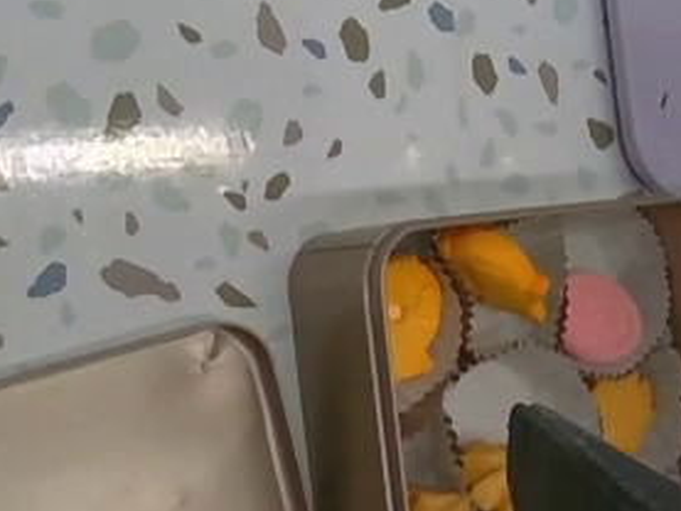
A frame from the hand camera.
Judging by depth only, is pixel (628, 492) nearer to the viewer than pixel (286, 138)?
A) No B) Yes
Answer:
B
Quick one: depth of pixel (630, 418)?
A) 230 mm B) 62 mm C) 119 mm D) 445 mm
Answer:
D
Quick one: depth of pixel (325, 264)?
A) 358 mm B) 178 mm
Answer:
A
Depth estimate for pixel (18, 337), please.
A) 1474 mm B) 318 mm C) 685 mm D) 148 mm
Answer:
B
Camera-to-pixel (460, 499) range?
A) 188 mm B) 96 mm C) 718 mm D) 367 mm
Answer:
D
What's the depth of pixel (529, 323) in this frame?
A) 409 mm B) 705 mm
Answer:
A
